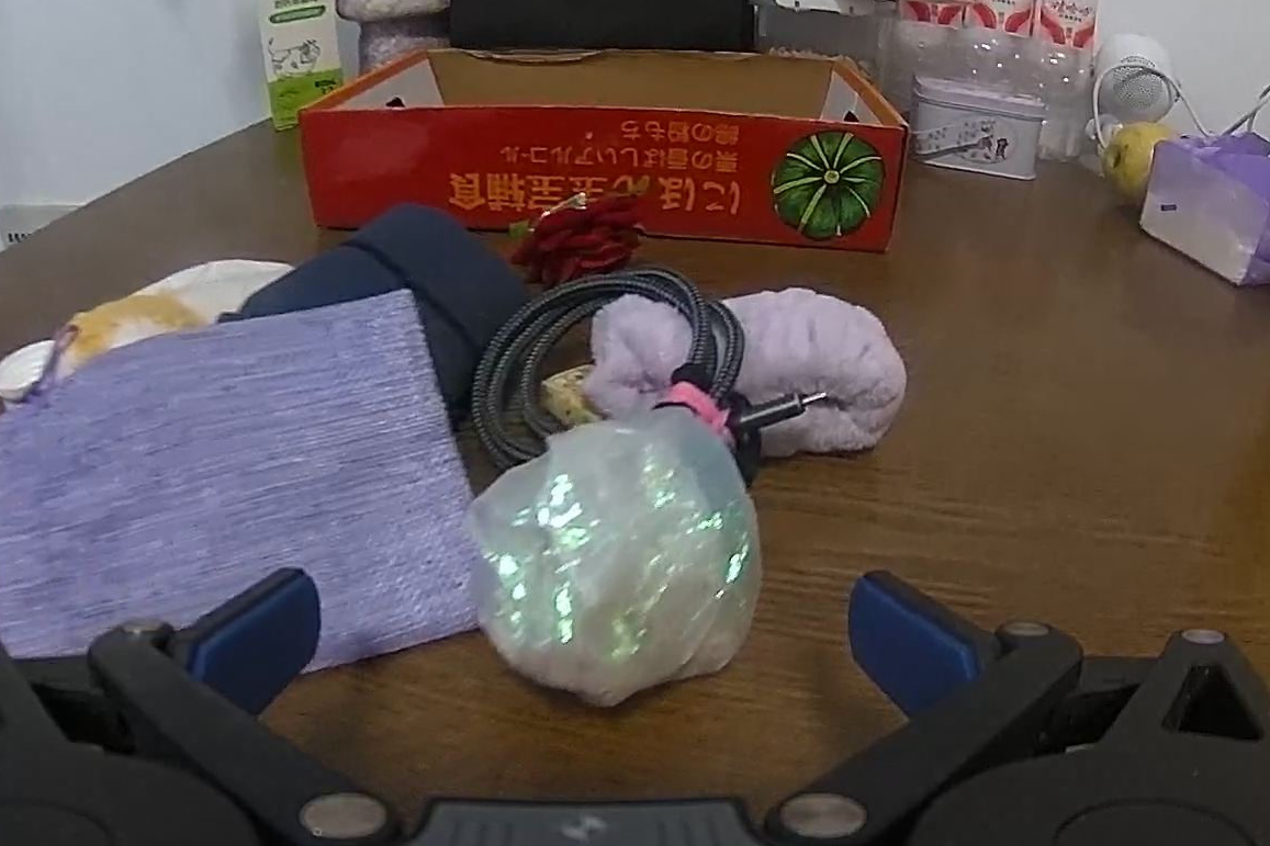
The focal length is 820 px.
**For the iridescent bag, is its width over 30 mm?**
Yep

**For the purple packet and the purple cloth pouch, which is farther from the camera?**
The purple packet

